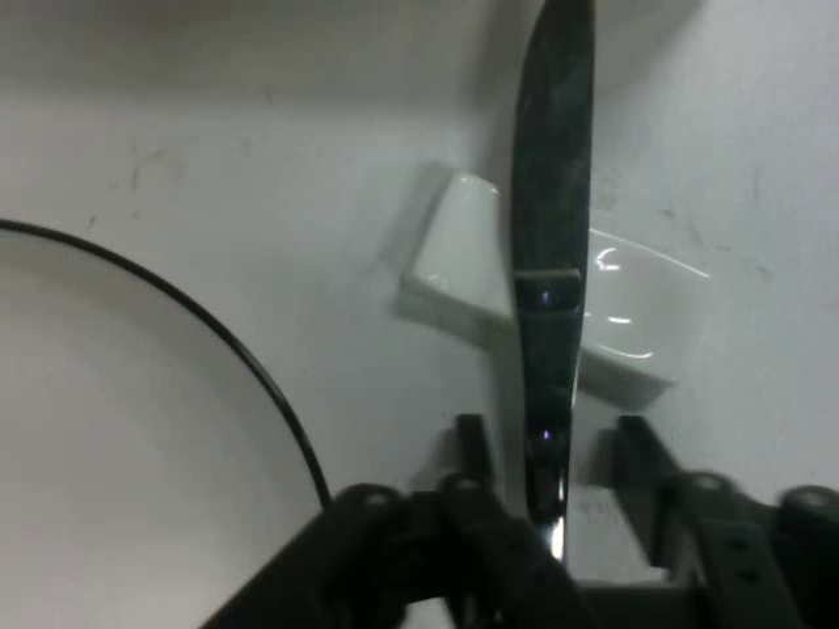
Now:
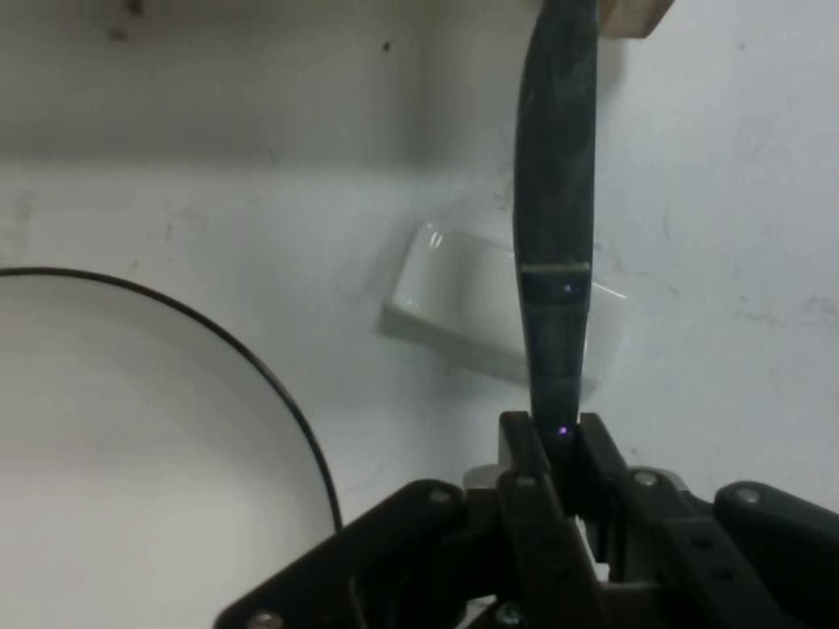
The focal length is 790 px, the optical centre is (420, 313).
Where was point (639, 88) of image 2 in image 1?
[725, 15]
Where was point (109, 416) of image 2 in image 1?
[56, 408]
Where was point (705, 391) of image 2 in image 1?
[801, 393]
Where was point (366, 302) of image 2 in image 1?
[381, 273]
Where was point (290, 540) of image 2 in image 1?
hidden
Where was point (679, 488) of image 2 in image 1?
on the gripper
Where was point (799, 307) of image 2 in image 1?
out of view
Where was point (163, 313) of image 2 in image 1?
[126, 282]
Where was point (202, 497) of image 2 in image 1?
[171, 512]
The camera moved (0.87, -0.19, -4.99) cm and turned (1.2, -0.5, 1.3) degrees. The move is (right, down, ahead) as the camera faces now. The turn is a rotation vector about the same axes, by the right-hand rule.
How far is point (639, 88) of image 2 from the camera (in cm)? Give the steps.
Match in image 1: (725, 15)
Lens distortion: small
With the camera's turn undone = (725, 15) rotated by (-1.2, 0.5, -1.3) degrees = (724, 26)
Parallax in x = 724 - 639 = 85 px
Pixels from centre = 724 - 420 = 304 px
Depth = (focal length × move right - pixels from centre × move ahead) / parallax = (790 × 0.87 - 304 × (-4.99)) / 85 = (687.3 - (-1516.96)) / 85 = 2204.26 / 85 = 25.9 cm
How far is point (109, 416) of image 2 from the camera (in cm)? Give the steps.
Match in image 1: (56, 408)
Lens distortion: small
With the camera's turn undone = (56, 408) rotated by (-1.2, 0.5, -1.3) degrees = (66, 433)
Parallax in x = 66 - 109 = -43 px
Pixels from centre = 66 - 420 = -354 px
Depth = (focal length × move right - pixels from centre × move ahead) / parallax = (790 × 0.87 - (-354) × (-4.99)) / (-43) = (687.3 - 1766.46) / (-43) = -1079.16 / (-43) = 25.1 cm
